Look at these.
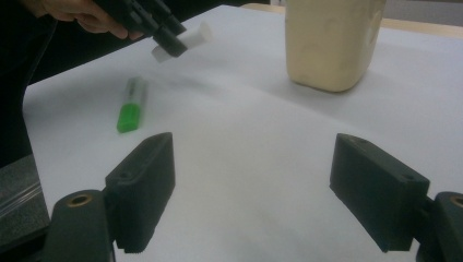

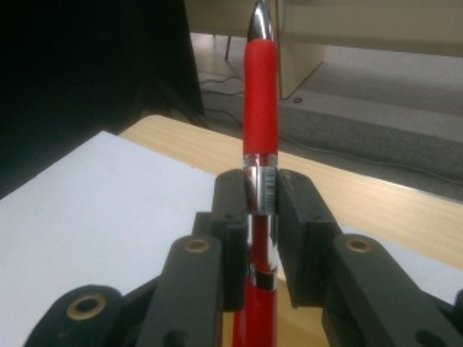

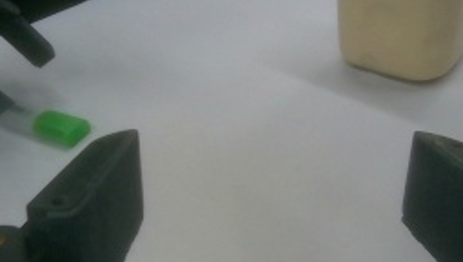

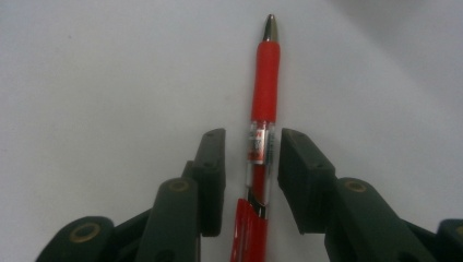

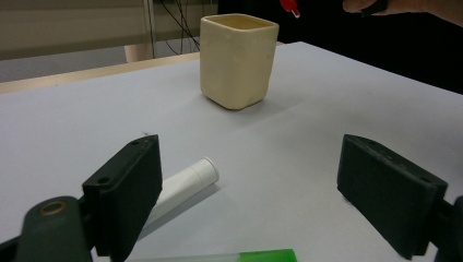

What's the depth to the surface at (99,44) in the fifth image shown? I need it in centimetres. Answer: Approx. 147.6 centimetres.
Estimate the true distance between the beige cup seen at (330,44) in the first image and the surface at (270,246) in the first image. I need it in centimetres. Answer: Approx. 19.6 centimetres.
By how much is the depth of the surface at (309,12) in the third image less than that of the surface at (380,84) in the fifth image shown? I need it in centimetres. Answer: 7.1 centimetres.
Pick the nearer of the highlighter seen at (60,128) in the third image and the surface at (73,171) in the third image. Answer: The surface at (73,171) in the third image.
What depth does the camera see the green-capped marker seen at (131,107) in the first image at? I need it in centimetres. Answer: Approx. 30.4 centimetres.
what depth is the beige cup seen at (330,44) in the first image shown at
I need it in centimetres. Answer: Approx. 23.7 centimetres.
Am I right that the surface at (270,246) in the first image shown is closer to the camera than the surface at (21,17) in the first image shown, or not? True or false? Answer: True.
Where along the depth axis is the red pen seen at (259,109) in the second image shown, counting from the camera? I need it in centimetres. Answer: Approx. 8.5 centimetres.
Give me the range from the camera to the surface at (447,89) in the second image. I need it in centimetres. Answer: Approx. 166.0 centimetres.
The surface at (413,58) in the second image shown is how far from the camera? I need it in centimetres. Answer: Approx. 196.7 centimetres.
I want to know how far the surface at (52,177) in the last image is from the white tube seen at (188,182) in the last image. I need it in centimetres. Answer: Approx. 13.0 centimetres.
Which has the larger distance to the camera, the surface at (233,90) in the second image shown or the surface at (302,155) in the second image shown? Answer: The surface at (233,90) in the second image shown.
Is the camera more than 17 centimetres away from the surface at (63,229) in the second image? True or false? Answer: True.
